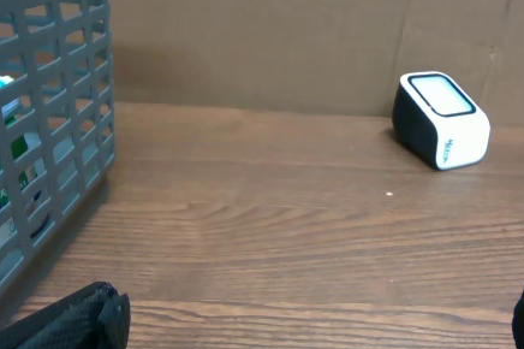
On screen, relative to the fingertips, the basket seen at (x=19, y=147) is higher.
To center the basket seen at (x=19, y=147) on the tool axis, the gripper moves 7.1 inches to the left and 0.9 inches down.
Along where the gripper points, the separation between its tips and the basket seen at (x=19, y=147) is 6.0 inches.
